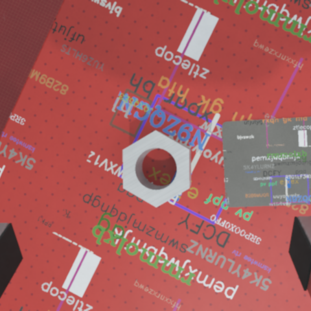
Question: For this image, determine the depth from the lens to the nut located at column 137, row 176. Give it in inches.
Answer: About 7.7 in

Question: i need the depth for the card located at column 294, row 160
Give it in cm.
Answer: About 19.7 cm

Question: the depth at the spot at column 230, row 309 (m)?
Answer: About 0.206 m

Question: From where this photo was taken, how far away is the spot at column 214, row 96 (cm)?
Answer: About 20.5 cm

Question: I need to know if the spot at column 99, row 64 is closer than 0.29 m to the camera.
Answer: Yes

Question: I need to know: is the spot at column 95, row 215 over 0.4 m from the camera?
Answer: No

